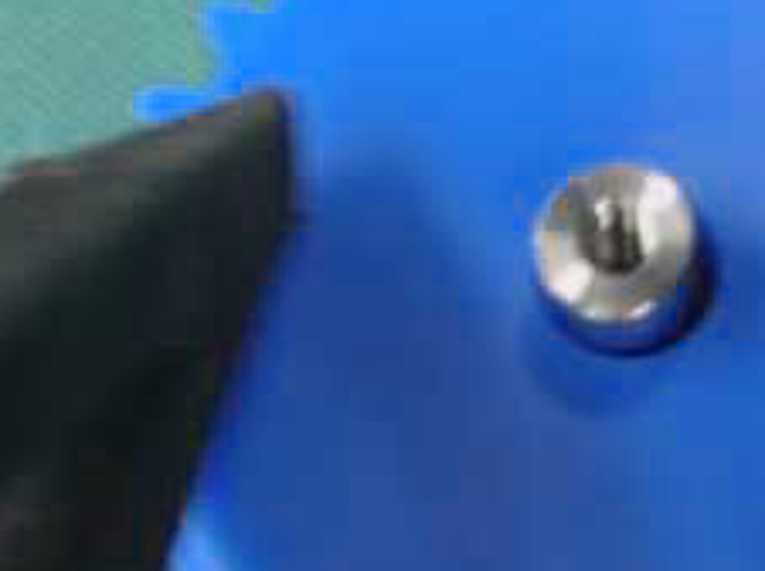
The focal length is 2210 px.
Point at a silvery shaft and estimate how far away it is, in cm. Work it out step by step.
Pixel: (617, 256)
Edges: (606, 168), (633, 353)
Apparent size = sqrt((633 - 606)^2 + (353 - 168)^2) = 187 px
True size: about 1.3 cm
Depth = focal length * true size / apparent size = 2210 * 1.3 / 187 = 15.4 cm
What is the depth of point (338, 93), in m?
0.160
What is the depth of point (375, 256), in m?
0.155
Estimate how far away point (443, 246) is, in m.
0.155
